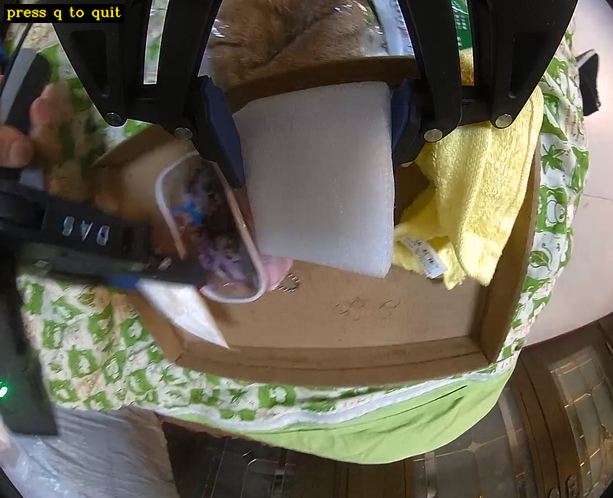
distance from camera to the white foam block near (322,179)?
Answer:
~9.6 cm.
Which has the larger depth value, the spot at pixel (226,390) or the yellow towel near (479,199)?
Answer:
The spot at pixel (226,390).
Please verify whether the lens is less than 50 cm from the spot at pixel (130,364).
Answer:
Yes.
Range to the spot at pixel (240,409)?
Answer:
~23.9 cm.
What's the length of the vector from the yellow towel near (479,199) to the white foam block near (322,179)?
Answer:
~6.1 cm.
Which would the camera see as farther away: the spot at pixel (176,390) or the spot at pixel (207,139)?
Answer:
The spot at pixel (176,390).
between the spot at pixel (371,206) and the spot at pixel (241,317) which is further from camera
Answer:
The spot at pixel (241,317).
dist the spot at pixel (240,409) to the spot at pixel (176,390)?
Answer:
~8.0 cm.
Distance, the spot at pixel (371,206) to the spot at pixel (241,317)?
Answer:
~15.9 cm.
